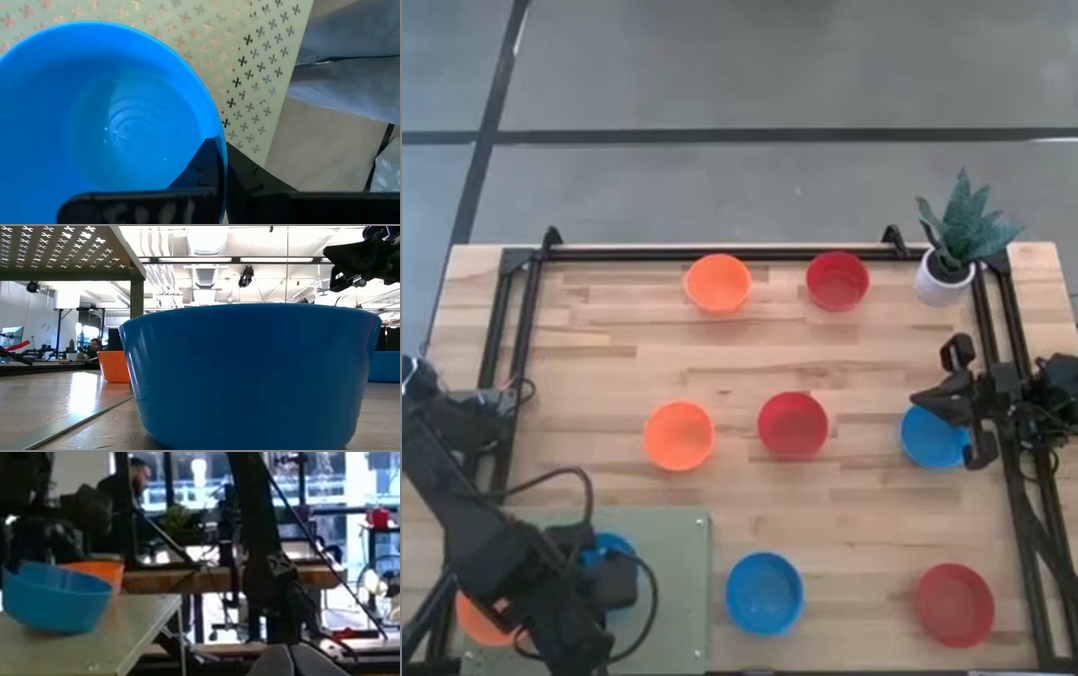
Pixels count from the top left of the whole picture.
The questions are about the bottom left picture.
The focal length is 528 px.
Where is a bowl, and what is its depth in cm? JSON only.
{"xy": [57, 599], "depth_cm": 51.5}
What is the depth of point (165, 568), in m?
1.944
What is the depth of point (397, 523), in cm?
366.5
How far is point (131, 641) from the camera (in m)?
0.495
